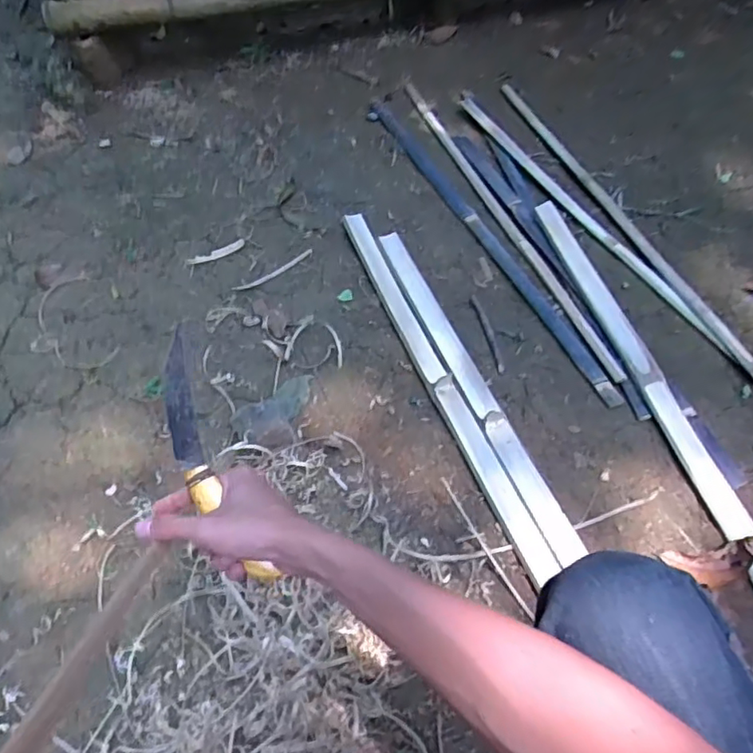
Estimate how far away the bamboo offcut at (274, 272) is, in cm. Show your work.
Edges: (236, 291), (312, 251)
True span across the view ≈ 15.6 cm
Apparent span = √((312 - 236)² + (291 - 251)²) = 86 px
Focal length ≈ 600 px
Depth = focal length × true span / apparent span = 600 × 15.6 / 86 = 108.8 cm
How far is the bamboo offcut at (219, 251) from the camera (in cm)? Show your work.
Edges: (186, 265), (245, 243)
True span across the view ≈ 11.5 cm
Apparent span = √((245 - 186)² + (265 - 243)²) = 63 px
Depth = focal length × true span / apparent span = 600 × 11.5 / 63 = 109.5 cm
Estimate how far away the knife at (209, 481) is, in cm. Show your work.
Edges: (173, 334), (273, 581)
True span across the view ≈ 21.5 cm
Apparent span = √((273 - 173)² + (581 - 334)²) = 266 px
Depth = focal length × true span / apparent span = 600 × 21.5 / 266 = 48.5 cm
